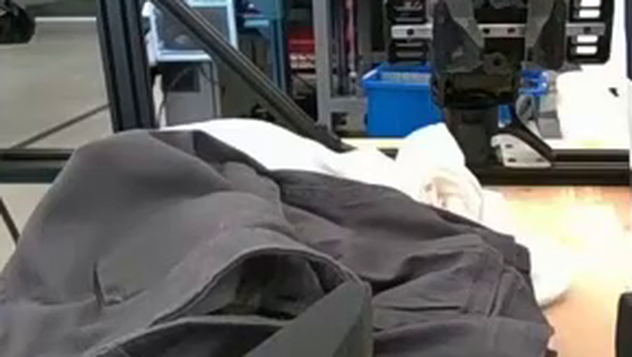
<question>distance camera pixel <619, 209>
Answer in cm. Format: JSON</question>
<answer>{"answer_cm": 64.5}</answer>
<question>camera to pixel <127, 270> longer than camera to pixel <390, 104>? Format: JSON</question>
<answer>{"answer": false}</answer>
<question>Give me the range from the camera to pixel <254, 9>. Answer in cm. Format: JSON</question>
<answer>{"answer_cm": 276.4}</answer>
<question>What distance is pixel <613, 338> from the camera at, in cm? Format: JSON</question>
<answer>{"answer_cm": 42.9}</answer>
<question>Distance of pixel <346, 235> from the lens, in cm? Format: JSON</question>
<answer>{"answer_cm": 42.8}</answer>
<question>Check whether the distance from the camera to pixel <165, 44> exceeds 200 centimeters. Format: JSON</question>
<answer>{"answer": true}</answer>
